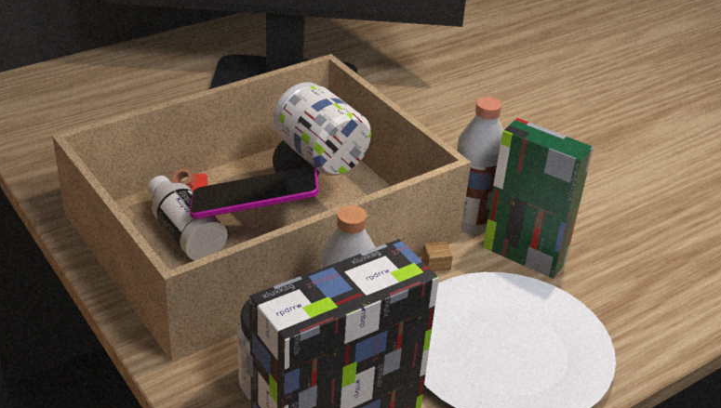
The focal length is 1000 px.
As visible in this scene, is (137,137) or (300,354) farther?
(137,137)

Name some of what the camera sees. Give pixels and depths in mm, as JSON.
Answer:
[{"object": "jar", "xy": [322, 128], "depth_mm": 1180}, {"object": "bottle", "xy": [483, 162], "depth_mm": 1207}, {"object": "plate", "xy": [516, 349], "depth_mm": 1111}]

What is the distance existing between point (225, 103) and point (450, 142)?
1.104 ft

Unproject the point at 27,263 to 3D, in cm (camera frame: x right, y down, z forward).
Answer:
(-58.4, 10.4, 174.9)

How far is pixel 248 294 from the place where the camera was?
1085 mm

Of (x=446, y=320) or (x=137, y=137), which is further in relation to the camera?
(x=137, y=137)

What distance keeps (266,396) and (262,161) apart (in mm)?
543

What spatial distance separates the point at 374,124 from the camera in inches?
52.21

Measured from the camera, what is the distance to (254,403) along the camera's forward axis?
3.005 feet

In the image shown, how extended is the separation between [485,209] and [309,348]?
484 mm

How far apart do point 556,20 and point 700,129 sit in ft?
1.220

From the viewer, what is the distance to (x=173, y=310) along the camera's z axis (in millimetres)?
1030

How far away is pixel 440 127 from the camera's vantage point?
146.8 centimetres

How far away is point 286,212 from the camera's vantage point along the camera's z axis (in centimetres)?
128.4

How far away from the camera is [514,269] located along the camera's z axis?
1226 millimetres

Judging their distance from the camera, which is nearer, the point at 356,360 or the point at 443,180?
the point at 356,360

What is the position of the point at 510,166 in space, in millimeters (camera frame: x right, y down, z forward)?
(174, -43, 1167)

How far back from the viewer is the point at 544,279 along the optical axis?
1.214m
